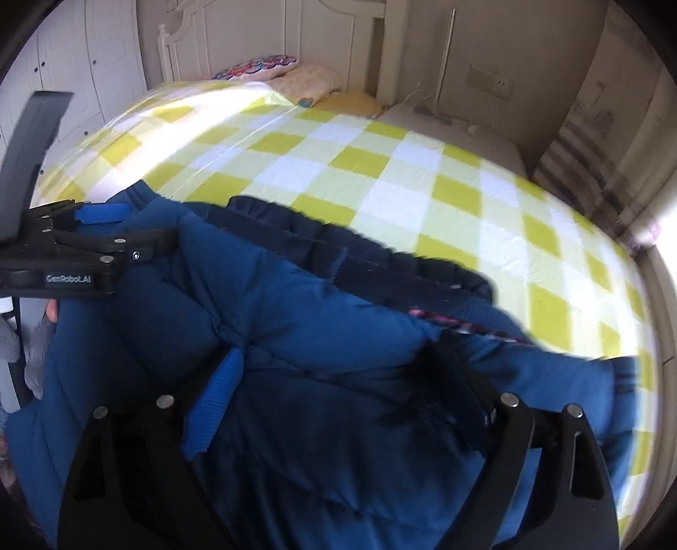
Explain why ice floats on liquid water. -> Ice is less dense than liquid water because water expands as it freezes.
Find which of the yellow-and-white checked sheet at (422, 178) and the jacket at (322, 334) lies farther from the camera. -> yellow-and-white checked sheet
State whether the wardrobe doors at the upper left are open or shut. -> Shut
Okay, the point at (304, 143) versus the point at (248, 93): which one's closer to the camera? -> point at (304, 143)
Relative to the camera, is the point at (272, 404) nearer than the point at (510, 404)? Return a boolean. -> False
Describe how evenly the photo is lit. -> Unevenly, with bright patches and dark areas
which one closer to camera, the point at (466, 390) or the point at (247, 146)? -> point at (466, 390)
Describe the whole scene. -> A dark blue quilted garment is held by black grippers over a bed in a bedroom. The bed has a yellow-and-white checked cover, with pillows near a pale headboard. A pale wardrobe stands on the left and a curtain hangs on the right.
